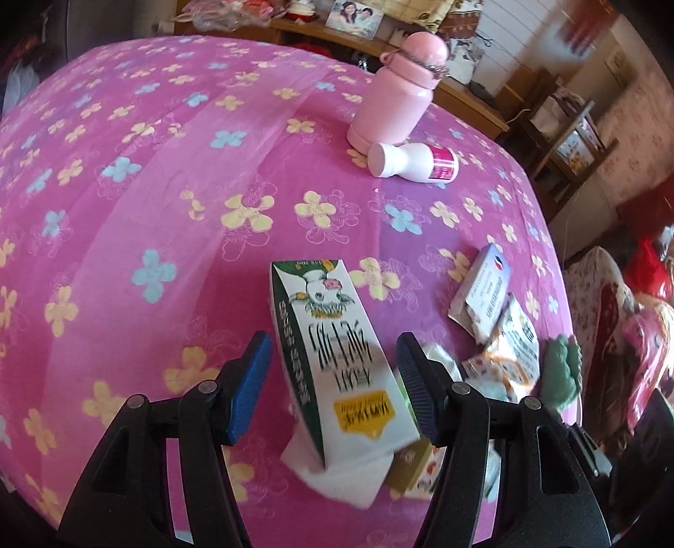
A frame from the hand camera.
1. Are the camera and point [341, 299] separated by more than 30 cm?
no
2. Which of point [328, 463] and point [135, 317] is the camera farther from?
Looks like point [135, 317].
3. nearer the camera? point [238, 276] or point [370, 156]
Point [238, 276] is nearer the lens.
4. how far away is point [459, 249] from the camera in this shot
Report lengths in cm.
Approximately 26.9 cm.
